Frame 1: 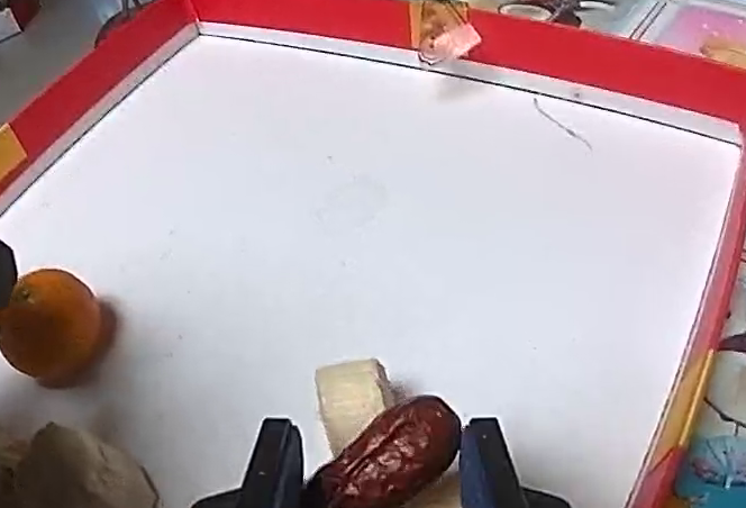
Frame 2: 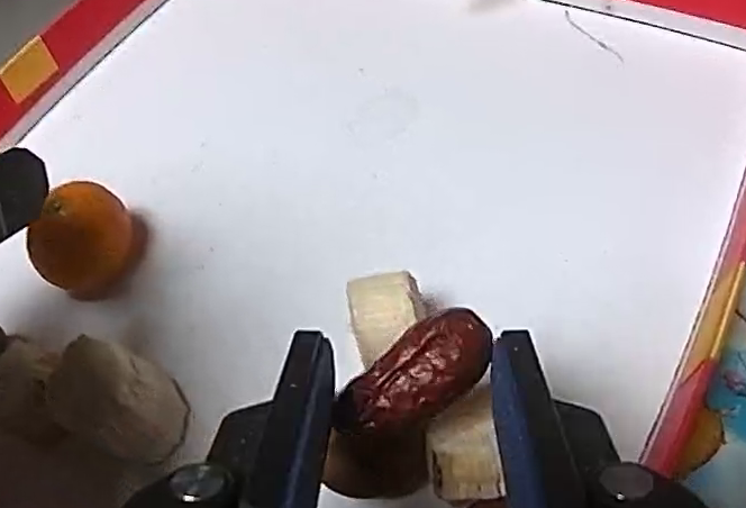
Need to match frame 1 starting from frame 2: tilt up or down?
Up.
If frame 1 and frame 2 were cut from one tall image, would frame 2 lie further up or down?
Down.
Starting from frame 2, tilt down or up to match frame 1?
Up.
